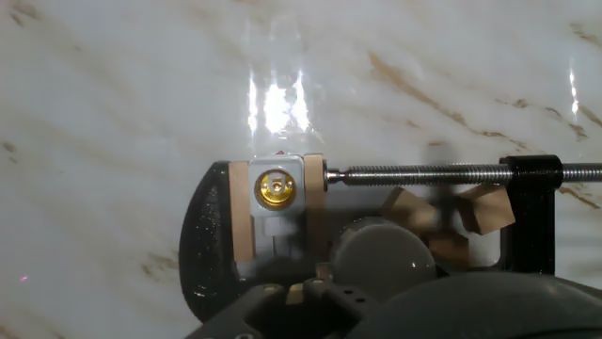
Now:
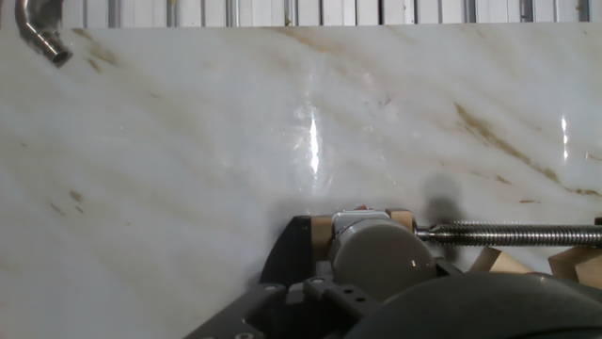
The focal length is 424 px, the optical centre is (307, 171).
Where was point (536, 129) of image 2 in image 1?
[445, 76]
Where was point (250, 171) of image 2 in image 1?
[174, 121]
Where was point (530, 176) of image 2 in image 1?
[439, 120]
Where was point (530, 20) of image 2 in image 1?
out of view
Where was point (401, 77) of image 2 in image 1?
[317, 27]
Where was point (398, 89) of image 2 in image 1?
[314, 39]
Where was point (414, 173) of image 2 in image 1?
[330, 120]
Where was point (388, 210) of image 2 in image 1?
[303, 155]
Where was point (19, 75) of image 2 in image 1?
out of view
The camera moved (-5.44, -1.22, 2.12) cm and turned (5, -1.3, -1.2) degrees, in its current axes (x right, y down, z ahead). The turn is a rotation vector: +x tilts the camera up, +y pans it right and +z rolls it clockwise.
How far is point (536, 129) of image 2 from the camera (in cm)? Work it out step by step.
In image 1: (445, 76)
Lens distortion: small
Corrected for the turn = (445, 76) rotated by (-5, 1.3, 1.2) degrees = (455, 117)
Shift in x = 455 − 536 = -81 px
Pixels from centre = 455 − 307 = 148 px
Depth = (focal length × move right − pixels from centre × move ahead) / shift = (424 × (-5.44) − 148 × 2.12) / (-81) = (-2306.56 − 313.76) / (-81) = -2620.32 / (-81) = 32.3 cm
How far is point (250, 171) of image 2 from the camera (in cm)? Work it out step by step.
In image 1: (174, 121)
Lens distortion: small
Corrected for the turn = (174, 121) rotated by (-5, 1.3, 1.2) degrees = (186, 156)
Shift in x = 186 − 250 = -64 px
Pixels from centre = 186 − 307 = -121 px
Depth = (focal length × move right − pixels from centre × move ahead) / shift = (424 × (-5.44) − (-121) × 2.12) / (-64) = (-2306.56 − (-256.52)) / (-64) = -2050.04 / (-64) = 32.0 cm
